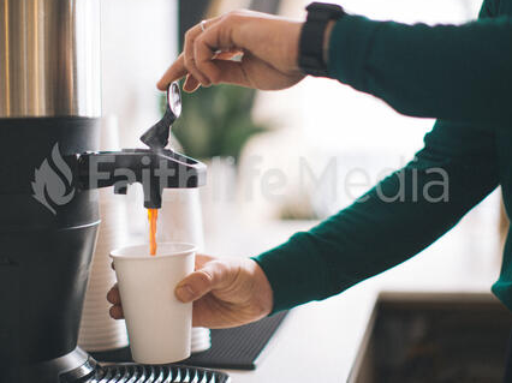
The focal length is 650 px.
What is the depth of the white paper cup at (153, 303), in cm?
73.5
